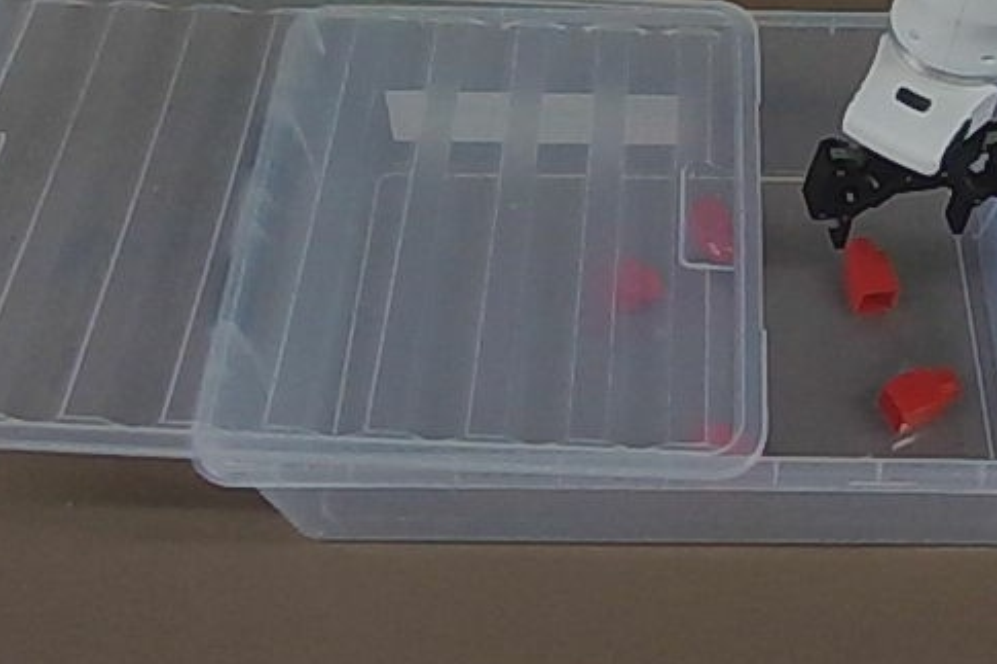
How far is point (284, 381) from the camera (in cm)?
77.4
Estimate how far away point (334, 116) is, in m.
0.901
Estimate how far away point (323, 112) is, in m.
0.908
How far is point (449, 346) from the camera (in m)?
0.798
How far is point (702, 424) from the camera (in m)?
0.771
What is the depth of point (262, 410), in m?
0.767
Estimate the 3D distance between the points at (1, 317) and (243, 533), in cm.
22.9
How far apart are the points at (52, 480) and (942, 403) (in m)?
0.660
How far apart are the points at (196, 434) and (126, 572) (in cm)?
19.9
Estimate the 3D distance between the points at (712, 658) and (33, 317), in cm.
49.2
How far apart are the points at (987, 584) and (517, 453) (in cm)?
36.9
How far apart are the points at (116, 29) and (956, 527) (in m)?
0.719
